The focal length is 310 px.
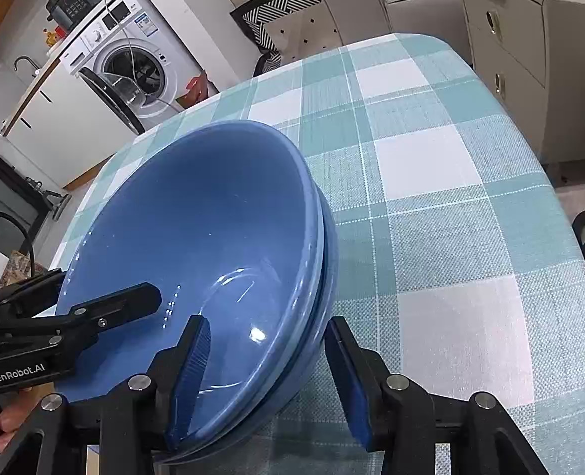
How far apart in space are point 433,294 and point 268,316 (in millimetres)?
97

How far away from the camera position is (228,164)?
0.529 ft

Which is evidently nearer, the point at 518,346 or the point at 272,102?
the point at 518,346

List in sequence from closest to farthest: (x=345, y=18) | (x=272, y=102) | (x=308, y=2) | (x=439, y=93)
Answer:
(x=439, y=93), (x=272, y=102), (x=345, y=18), (x=308, y=2)

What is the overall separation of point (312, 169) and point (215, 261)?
0.131m

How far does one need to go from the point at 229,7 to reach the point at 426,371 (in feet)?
6.037

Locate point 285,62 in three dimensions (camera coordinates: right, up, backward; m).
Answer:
(-0.020, 1.029, -1.594)

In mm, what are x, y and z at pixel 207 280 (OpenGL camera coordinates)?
(-52, -26, -183)

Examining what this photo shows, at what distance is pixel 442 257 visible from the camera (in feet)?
0.575

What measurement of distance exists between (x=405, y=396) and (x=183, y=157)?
16.5cm

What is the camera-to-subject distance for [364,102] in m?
0.297

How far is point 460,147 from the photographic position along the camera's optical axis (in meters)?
0.214

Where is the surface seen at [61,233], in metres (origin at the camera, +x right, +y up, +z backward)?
(-1.670, 0.046, -1.777)

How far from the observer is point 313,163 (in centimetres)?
27.4

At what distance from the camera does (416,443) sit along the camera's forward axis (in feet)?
0.175

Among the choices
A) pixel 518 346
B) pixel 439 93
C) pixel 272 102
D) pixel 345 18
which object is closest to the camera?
pixel 518 346

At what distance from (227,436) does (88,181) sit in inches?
102.55

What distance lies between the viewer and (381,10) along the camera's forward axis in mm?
778

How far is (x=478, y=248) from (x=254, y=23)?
181.4 cm

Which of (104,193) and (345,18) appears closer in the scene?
(104,193)

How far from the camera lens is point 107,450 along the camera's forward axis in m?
0.046

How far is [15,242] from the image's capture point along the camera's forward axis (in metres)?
1.692

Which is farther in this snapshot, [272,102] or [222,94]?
[222,94]
